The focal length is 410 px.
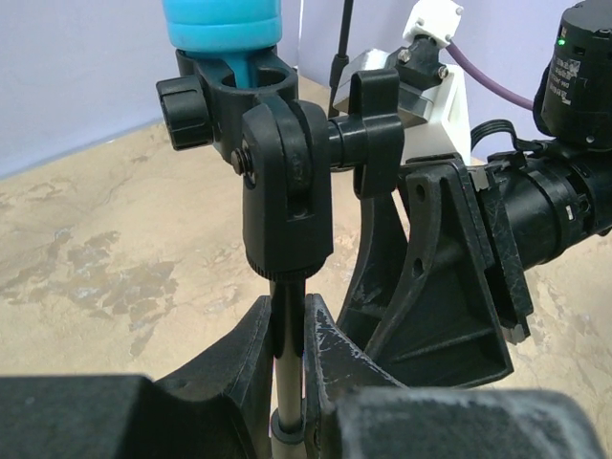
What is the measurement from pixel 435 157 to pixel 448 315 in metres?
0.074

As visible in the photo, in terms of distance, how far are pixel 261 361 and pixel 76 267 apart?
0.416 meters

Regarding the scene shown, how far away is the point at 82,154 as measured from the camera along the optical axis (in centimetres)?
58.3

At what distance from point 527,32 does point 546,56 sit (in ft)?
0.145

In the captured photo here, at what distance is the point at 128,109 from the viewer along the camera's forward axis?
25.89 inches

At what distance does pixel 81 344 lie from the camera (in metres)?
0.374

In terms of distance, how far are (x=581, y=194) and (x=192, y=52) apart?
0.196 m

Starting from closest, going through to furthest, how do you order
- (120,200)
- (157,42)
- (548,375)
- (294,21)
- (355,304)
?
1. (355,304)
2. (548,375)
3. (120,200)
4. (157,42)
5. (294,21)

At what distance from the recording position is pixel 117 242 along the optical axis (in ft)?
1.536

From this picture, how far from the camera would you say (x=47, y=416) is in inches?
1.24

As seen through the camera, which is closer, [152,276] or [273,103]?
[273,103]

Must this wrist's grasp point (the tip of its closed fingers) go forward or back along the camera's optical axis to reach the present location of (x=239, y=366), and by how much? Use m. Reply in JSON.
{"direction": "back", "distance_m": 0.065}

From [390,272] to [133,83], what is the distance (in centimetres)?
57.8

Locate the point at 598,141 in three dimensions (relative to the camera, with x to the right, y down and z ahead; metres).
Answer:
(0.138, -0.042, 0.190)

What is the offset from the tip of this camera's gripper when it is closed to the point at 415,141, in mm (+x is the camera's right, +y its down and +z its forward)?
(58, -69, 51)

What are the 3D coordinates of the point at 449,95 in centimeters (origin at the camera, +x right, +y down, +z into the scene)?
(6.7, -6.2, 18.9)

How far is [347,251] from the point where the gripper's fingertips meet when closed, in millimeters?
345

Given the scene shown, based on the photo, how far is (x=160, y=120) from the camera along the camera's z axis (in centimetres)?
68.7

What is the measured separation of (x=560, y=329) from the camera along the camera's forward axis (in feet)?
1.413

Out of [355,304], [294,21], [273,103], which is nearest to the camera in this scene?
[273,103]

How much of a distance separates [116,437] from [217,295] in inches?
16.05

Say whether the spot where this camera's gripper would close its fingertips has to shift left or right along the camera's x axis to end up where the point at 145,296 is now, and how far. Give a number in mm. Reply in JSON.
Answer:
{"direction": "left", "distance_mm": 158}

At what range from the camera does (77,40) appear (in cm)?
55.4

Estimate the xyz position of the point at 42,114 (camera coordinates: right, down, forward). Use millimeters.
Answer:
(-361, -158, 567)

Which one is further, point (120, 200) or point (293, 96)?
point (120, 200)

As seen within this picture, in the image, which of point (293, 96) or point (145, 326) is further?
point (145, 326)

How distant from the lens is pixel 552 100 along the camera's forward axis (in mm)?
198
